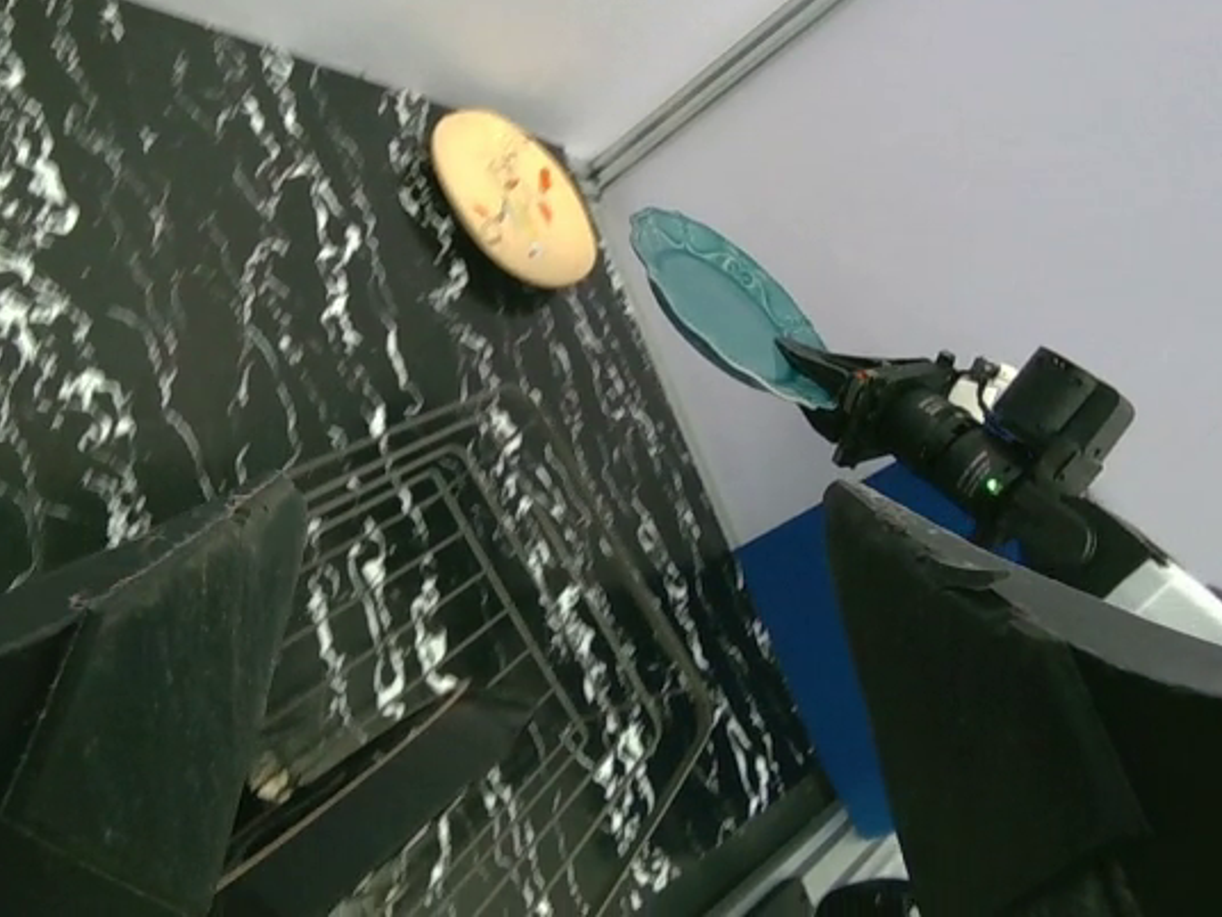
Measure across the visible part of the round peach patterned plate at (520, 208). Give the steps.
Physical size ~ 19.7 cm
Edge pixels: (451, 114), (577, 282)
Size in pixels = sqrt((577 - 451)**2 + (282 - 114)**2) = 210 px
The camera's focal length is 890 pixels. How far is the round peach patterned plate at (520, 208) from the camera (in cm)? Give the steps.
Distance from the camera = focal length * physical size / size in pixels = 890 * 19.7 / 210 = 83.5 cm
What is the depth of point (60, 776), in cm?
7.8
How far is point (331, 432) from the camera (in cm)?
58.8
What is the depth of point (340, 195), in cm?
70.5
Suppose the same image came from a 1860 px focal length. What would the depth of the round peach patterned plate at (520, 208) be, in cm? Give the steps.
Distance from the camera = focal length * physical size / size in pixels = 1860 * 19.7 / 210 = 174.5 cm
